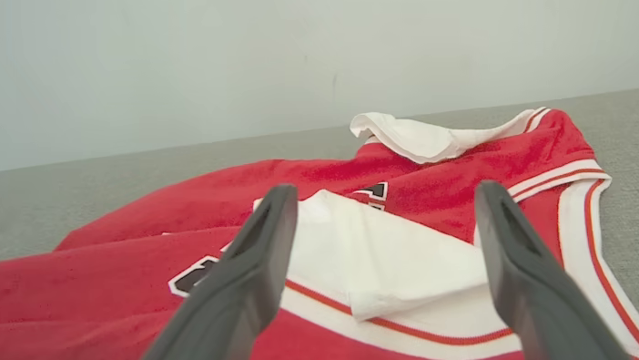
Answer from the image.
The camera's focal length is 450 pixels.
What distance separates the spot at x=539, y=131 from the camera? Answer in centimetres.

29.2 centimetres

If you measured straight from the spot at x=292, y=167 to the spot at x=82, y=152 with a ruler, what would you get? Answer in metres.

0.564 metres

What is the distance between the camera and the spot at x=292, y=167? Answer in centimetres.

34.6 centimetres

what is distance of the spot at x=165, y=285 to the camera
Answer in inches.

9.6 inches

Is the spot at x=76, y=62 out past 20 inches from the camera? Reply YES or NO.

YES

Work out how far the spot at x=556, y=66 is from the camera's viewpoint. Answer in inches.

21.2 inches

